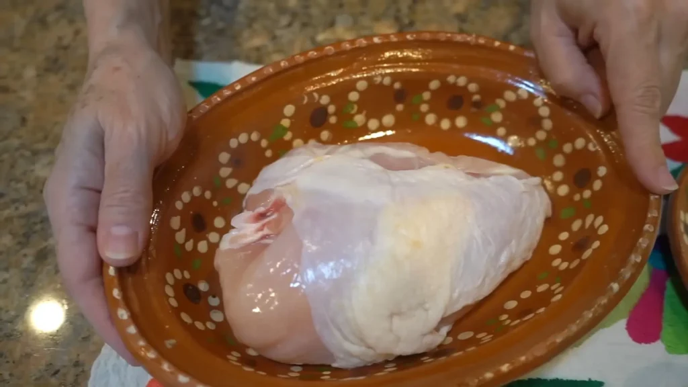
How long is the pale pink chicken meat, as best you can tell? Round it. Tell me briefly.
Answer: Somewhere around 0.17 metres.
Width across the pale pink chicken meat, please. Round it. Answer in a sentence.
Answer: It's about 0.11 metres across.
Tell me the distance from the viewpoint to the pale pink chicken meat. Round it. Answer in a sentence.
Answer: It's 0.43 metres away.
